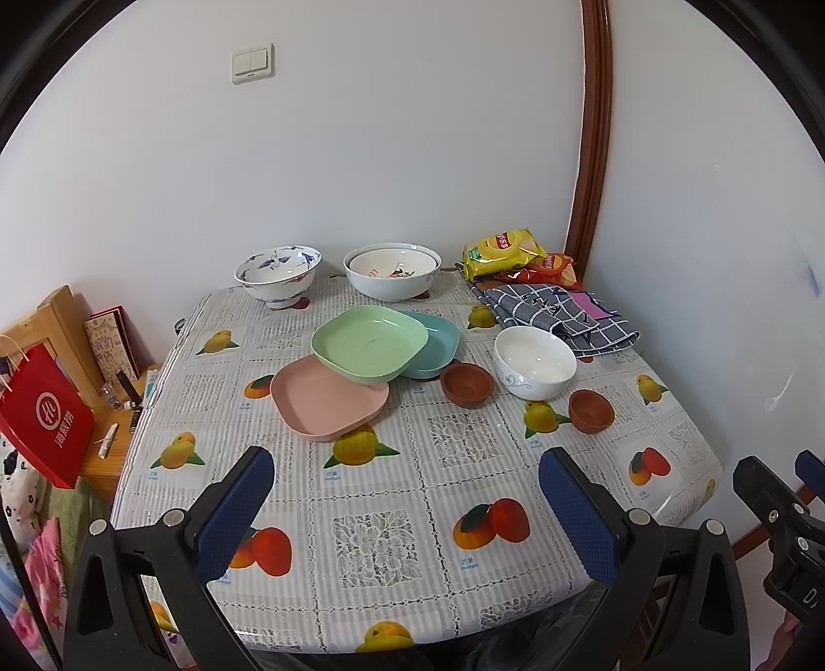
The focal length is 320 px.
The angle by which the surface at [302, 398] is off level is 5 deg.
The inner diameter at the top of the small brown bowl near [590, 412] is 6.0 centimeters.
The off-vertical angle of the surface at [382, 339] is 74 deg.
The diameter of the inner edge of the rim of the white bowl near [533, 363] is 11.4 centimeters.
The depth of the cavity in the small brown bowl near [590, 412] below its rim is 2.1 centimeters.
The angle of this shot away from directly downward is 54 deg.
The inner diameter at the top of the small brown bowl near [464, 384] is 6.0 centimeters.
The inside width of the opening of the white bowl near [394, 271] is 18.5 centimeters.
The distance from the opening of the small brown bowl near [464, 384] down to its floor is 2.1 centimeters.
